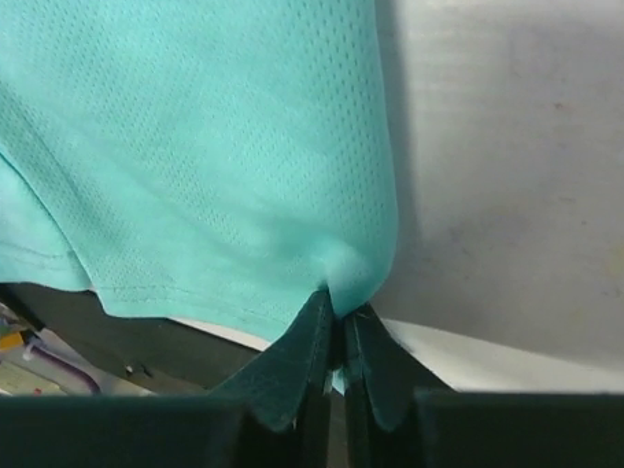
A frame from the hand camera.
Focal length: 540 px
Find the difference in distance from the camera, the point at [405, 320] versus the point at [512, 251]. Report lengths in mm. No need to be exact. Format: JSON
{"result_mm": 41}
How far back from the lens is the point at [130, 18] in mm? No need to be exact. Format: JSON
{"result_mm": 103}
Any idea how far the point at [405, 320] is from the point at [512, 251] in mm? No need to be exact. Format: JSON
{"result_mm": 47}
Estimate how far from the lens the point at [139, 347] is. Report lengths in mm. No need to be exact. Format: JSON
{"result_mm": 309}
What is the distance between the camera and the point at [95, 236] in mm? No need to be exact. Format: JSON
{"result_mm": 185}
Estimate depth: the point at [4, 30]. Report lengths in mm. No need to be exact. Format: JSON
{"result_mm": 127}
